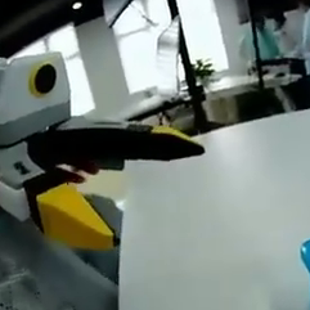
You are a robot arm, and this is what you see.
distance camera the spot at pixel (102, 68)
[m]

3.911 meters

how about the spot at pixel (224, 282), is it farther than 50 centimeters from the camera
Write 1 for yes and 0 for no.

0

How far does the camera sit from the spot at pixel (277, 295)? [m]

0.175 meters

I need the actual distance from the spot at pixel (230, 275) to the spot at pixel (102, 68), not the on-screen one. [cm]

405.8 centimeters

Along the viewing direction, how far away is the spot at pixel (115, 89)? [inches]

157.2 inches

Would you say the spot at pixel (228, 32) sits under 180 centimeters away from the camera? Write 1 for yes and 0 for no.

0

